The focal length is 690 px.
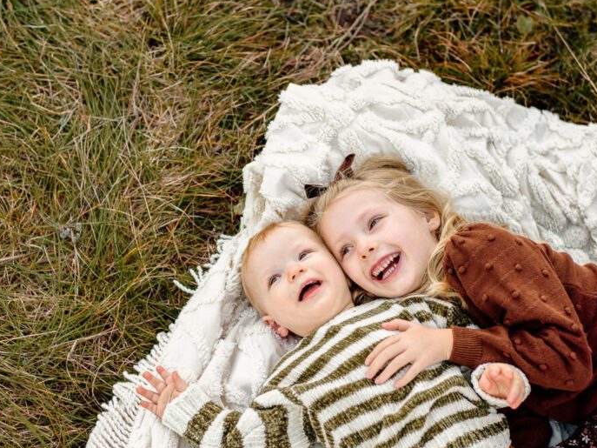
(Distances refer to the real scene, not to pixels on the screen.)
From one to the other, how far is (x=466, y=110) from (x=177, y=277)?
145 cm

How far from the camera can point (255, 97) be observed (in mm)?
3282

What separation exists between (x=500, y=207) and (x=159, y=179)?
1.49 m

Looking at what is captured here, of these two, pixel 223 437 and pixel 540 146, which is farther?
pixel 540 146

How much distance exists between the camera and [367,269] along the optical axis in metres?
2.55

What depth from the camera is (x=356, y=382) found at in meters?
2.43

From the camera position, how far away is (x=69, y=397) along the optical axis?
9.54 ft

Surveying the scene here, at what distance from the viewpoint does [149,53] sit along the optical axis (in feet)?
10.7

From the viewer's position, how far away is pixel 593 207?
2902mm

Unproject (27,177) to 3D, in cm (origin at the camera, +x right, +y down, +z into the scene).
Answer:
(-122, -21, 313)

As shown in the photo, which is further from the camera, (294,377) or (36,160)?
(36,160)

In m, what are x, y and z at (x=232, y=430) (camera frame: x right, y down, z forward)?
(-0.24, 0.74, 2.50)

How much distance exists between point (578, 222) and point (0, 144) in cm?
256

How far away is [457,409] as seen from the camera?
239 cm

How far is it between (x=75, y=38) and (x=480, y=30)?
1.91 metres

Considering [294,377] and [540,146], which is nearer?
[294,377]

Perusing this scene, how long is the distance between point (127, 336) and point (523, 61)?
217 cm

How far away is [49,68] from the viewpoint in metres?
3.23

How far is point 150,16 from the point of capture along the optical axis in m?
3.30

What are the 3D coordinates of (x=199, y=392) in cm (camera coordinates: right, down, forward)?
(-37, 63, 260)

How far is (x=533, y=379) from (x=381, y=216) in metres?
0.78
